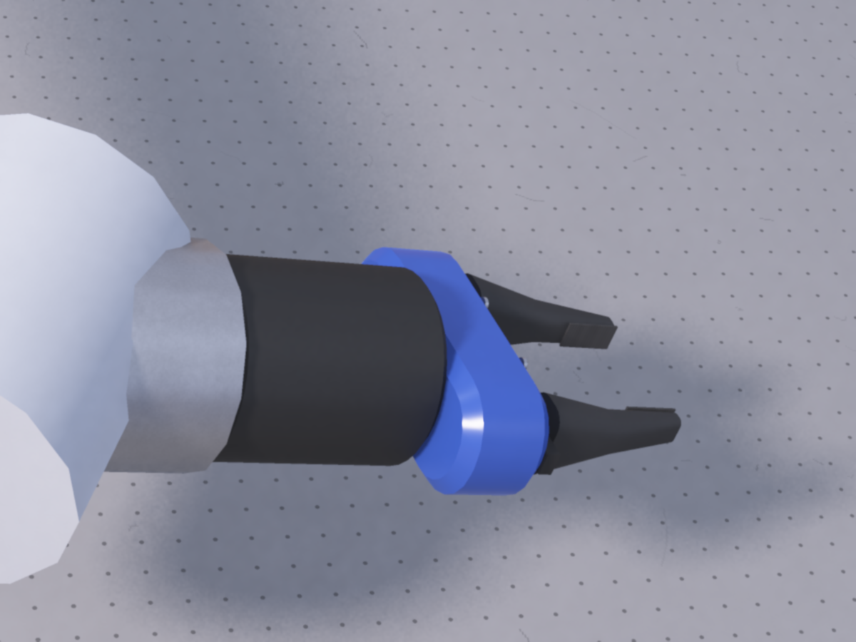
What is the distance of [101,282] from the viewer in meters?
0.662

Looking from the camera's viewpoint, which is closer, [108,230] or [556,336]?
[108,230]

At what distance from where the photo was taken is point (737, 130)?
111.5cm

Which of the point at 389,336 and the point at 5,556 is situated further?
the point at 389,336

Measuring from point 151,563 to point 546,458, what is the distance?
190mm

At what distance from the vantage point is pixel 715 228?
3.475ft

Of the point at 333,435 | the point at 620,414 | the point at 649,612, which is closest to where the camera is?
the point at 333,435

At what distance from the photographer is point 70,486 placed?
63.6 cm

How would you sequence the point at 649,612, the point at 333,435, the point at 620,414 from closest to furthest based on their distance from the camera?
1. the point at 333,435
2. the point at 620,414
3. the point at 649,612

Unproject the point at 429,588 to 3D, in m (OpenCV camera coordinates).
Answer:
(0.000, 0.105, 0.874)

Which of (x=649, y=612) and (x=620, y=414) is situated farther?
(x=649, y=612)

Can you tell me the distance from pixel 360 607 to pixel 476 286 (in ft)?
0.477

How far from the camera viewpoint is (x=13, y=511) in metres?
0.651

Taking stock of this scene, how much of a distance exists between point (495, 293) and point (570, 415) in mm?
69

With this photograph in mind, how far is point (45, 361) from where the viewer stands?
2.078 feet

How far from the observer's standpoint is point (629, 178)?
107.2cm

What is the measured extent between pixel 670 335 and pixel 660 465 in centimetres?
8.0

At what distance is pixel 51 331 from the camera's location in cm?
64.0

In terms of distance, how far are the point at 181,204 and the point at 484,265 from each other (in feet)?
0.458

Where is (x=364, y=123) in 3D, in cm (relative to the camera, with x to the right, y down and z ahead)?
(-3.1, -9.5, 106.1)

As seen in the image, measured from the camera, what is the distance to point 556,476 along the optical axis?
0.928 m

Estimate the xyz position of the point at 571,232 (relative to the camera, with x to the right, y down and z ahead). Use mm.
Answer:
(67, -41, 1036)

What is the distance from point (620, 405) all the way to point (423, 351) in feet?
0.833
